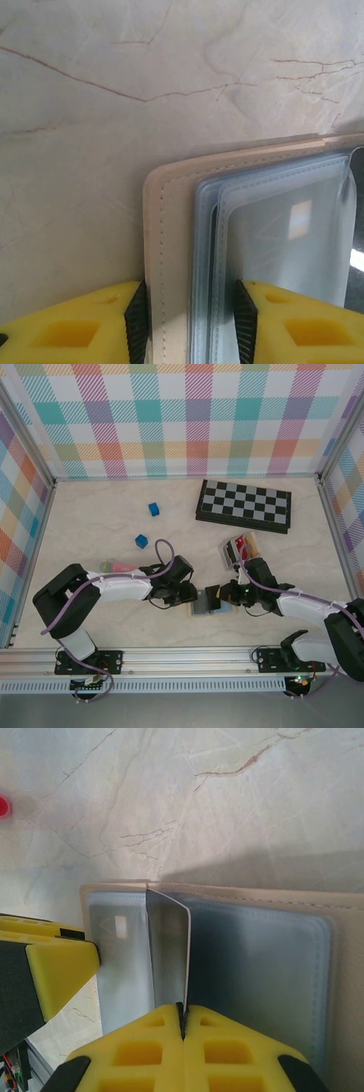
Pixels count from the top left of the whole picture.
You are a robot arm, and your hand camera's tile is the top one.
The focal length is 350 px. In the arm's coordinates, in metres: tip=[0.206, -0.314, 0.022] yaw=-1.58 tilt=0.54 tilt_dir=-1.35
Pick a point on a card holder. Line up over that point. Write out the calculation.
Card holder: at (168, 246)
Going straight down, the gripper lands at: (191, 297)
Offset right in the image ≈ -0.006 m
Offset up in the image ≈ 0.018 m
Image right, in the arm's axes = (cos(yaw), sin(yaw)) = (cos(-1.58), sin(-1.58)) = (-0.009, -1.000)
Image up, in the arm's axes = (-sin(yaw), cos(yaw)) = (1.000, -0.009)
Move = offset right * image right + offset up * image up = -0.006 * (-0.009, -1.000) + 0.018 * (1.000, -0.009) = (0.018, 0.006) m
Target = tip + move = (0.206, -0.314) + (0.018, 0.006) = (0.224, -0.308) m
Length of the move = sqrt(0.018^2 + 0.006^2) = 0.019 m
Lined up before the move (within 0.02 m)? 0.019 < 0.02, so yes
